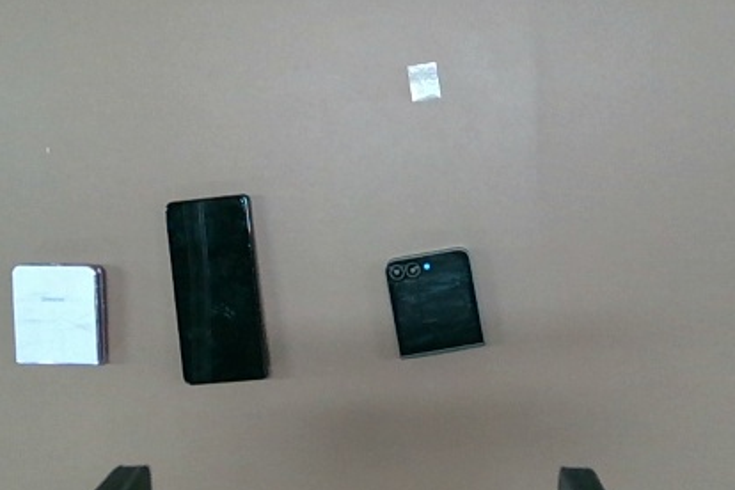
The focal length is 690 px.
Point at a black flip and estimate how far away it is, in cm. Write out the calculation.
Position in the image: (435, 302)
Opposite edges: (425, 254), (442, 352)
Apparent span = √((442 − 425)² + (352 − 254)²) = 99 px
Physical span ≈ 8.4 cm
Distance = focal length × physical span ÷ apparent span = 690 × 8.4 ÷ 99 = 58.5 cm
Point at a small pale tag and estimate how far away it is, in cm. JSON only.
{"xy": [423, 82], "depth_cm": 56.6}
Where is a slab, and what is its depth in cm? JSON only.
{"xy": [219, 290], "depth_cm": 58.3}
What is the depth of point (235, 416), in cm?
59.8
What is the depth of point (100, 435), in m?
0.605
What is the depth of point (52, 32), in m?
0.576
